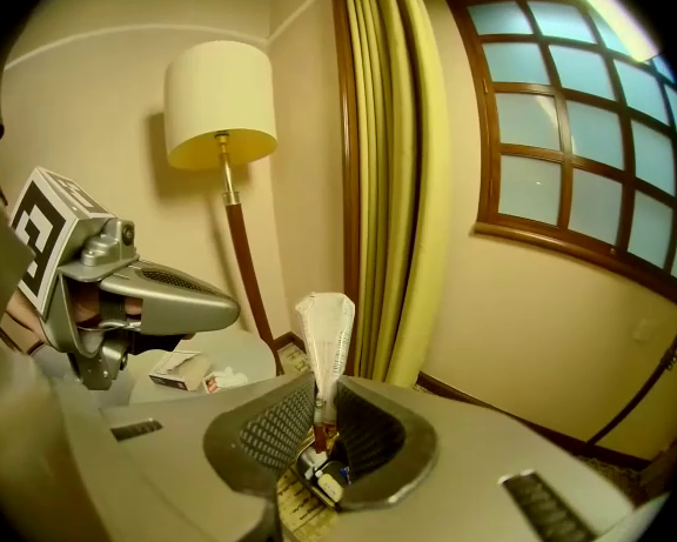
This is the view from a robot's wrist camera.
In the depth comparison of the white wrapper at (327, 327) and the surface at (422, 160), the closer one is the white wrapper at (327, 327).
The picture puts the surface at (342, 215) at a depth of 26.4 inches.
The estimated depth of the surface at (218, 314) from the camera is 4.3 inches.
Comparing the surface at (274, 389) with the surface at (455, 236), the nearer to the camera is the surface at (274, 389).
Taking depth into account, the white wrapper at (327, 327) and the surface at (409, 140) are 22.1 inches apart.
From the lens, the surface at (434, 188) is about 16.7 inches away.
